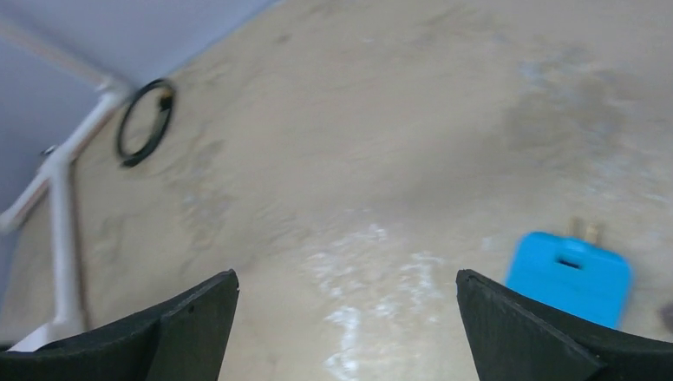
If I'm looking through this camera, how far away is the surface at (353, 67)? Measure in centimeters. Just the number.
39.9
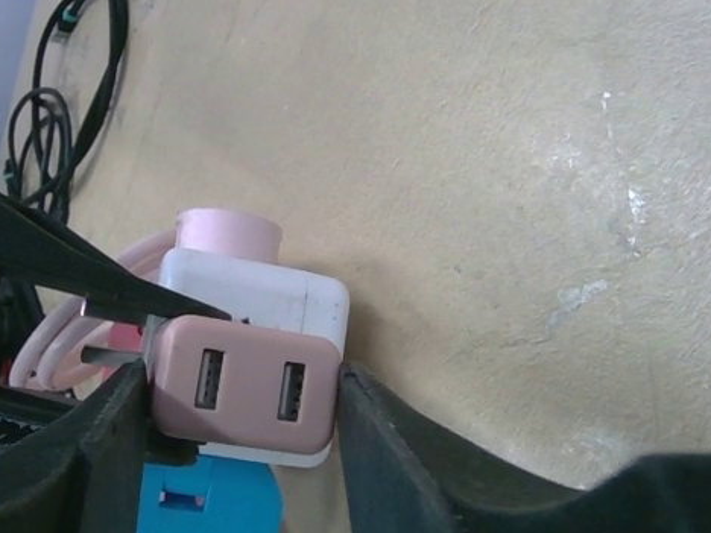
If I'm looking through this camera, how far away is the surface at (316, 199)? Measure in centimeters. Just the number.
25.3
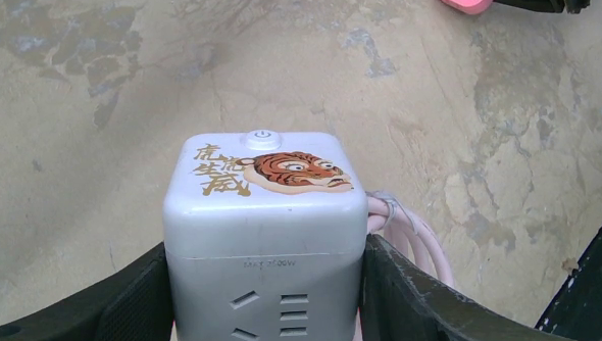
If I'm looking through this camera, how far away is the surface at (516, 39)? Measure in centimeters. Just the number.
44.8
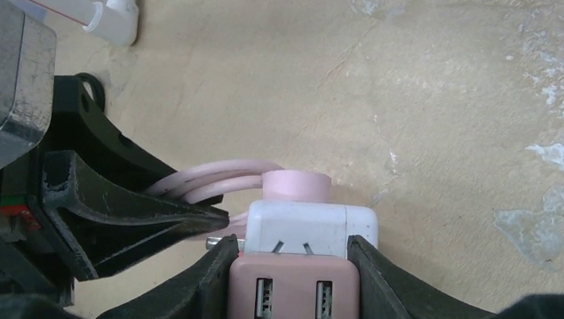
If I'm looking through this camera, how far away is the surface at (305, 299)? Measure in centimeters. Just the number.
10.9
